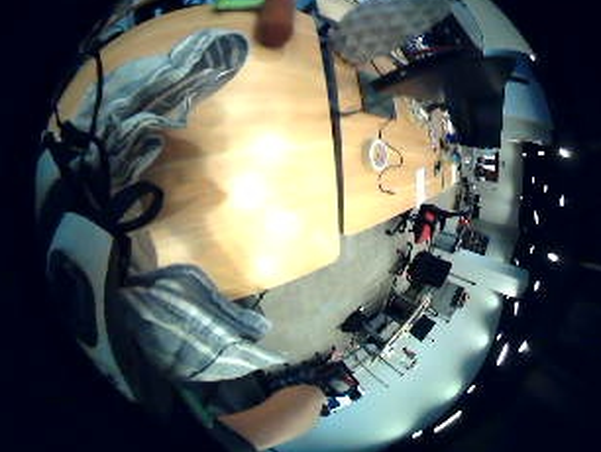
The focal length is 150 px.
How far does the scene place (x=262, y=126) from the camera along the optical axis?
0.25m

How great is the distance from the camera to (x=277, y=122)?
10.05 inches

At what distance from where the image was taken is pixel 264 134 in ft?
0.83

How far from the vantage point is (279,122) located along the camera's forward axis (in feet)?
0.84

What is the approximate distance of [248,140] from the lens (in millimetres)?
248
